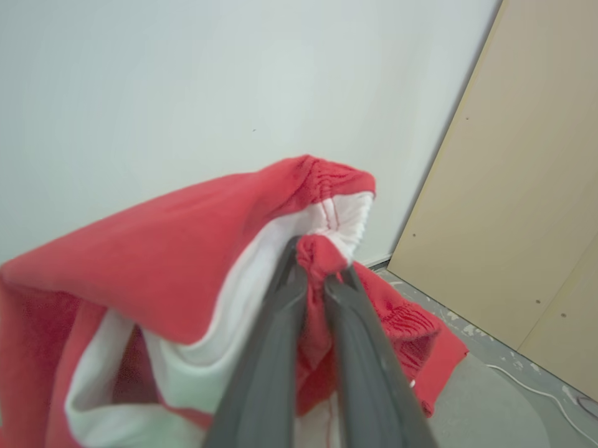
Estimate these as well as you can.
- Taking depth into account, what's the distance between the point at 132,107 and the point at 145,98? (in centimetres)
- About 2.3cm.
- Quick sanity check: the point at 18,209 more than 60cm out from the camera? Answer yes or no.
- No.
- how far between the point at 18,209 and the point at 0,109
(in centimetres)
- About 12.8cm.
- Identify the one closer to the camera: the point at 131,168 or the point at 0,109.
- The point at 0,109.
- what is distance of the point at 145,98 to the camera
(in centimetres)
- About 44.2cm.
